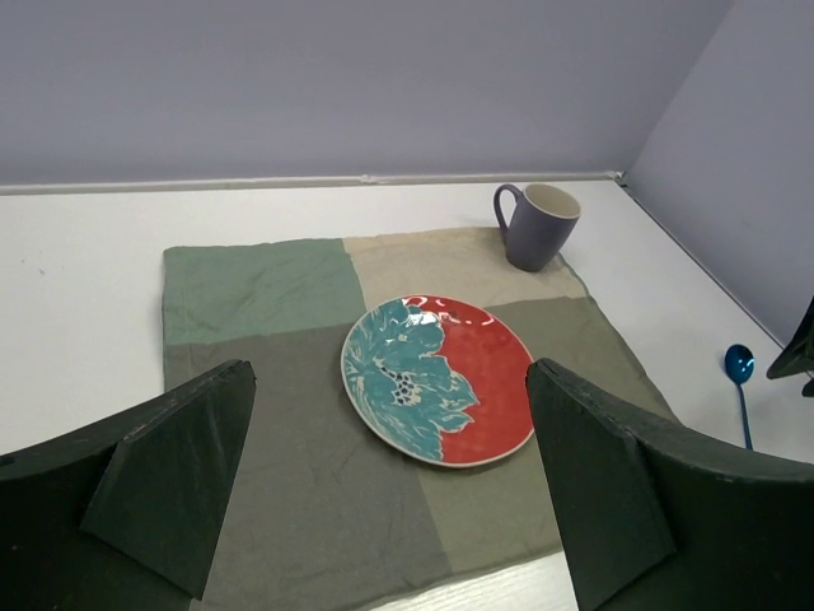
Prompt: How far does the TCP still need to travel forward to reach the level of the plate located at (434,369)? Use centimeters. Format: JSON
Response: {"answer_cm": 20.8}

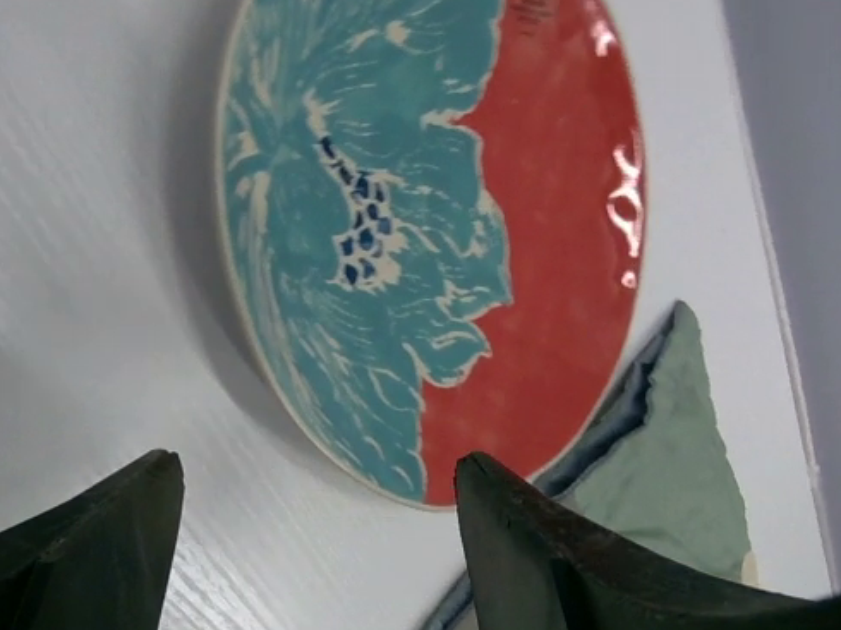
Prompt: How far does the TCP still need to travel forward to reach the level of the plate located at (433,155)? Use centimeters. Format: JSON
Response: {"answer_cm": 13.8}

